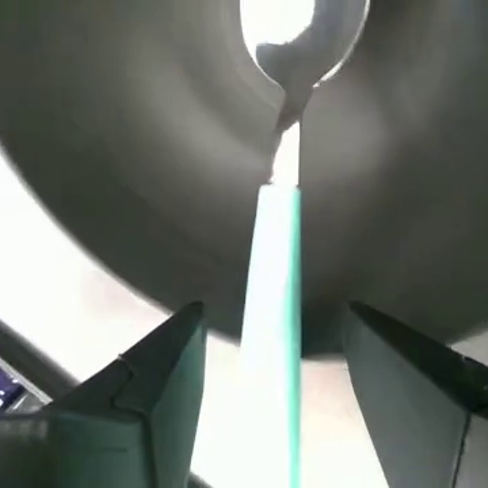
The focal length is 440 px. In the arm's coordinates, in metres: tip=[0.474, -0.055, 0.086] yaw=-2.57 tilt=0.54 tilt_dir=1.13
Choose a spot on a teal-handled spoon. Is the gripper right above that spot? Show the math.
Teal-handled spoon: at (278, 273)
Going straight down, the gripper lands at: (278, 324)
Error right in the picture: about -0.003 m
Error up in the picture: about 0.009 m
Picture right, in the arm's axes = (cos(yaw), sin(yaw)) = (cos(-2.57), sin(-2.57)) = (-0.841, -0.541)
Picture up, in the arm's axes = (-sin(yaw), cos(yaw)) = (0.541, -0.841)
Move = error right * picture right + error up * picture up = -0.003 * (-0.841, -0.541) + 0.009 * (0.541, -0.841) = (0.007, -0.006) m
New position = tip + move = (0.474, -0.055) + (0.007, -0.006) = (0.481, -0.061) m
Distance to move = sqrt(0.007^2 + (-0.006)^2) = 0.009 m
Lined up (within 0.02 m)? 0.009 < 0.02, so yes
